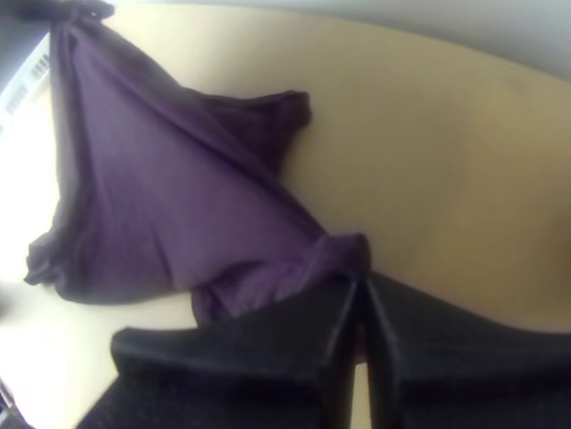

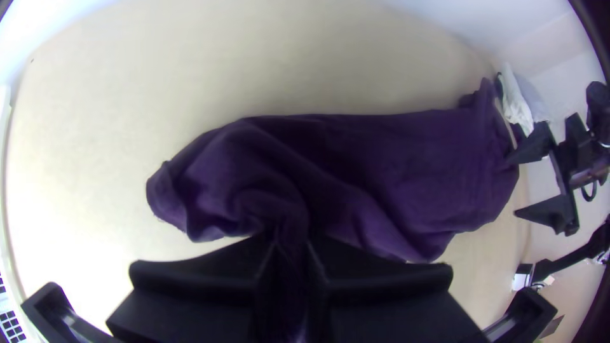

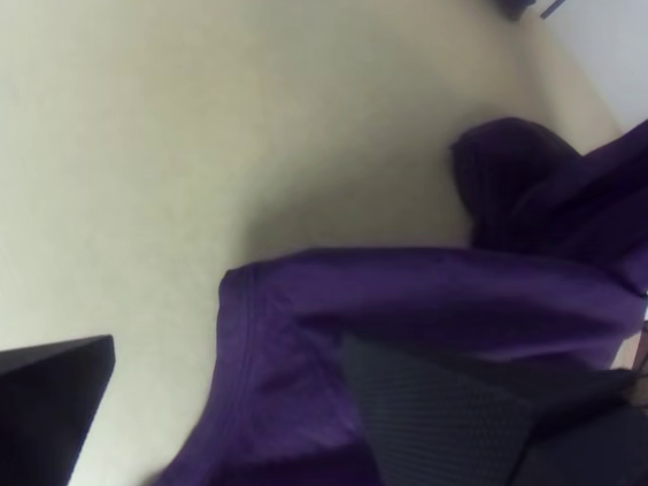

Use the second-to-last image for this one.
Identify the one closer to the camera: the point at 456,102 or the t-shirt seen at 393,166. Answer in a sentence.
The t-shirt seen at 393,166 is closer to the camera.

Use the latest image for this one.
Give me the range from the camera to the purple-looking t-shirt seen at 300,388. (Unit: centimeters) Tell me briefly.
Roughly 18.3 cm from the viewpoint.

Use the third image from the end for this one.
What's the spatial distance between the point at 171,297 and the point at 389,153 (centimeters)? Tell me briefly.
Roughly 26.7 cm in a straight line.

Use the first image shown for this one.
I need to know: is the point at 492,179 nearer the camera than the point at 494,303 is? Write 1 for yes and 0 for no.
0

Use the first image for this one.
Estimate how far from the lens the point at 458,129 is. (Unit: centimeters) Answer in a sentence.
I'd estimate 33.7 cm.

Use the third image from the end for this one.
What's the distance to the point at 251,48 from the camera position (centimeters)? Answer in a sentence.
The depth is 47.6 cm.

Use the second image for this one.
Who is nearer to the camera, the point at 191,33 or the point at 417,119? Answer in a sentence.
Pretty sure it's the point at 191,33.

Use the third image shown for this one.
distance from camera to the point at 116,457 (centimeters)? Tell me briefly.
16.5 cm or so.

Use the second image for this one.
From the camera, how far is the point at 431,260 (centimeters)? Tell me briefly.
Estimated at 17.3 cm.

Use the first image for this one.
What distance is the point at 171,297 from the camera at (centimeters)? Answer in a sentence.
The camera is 34.4 cm from the point at 171,297.

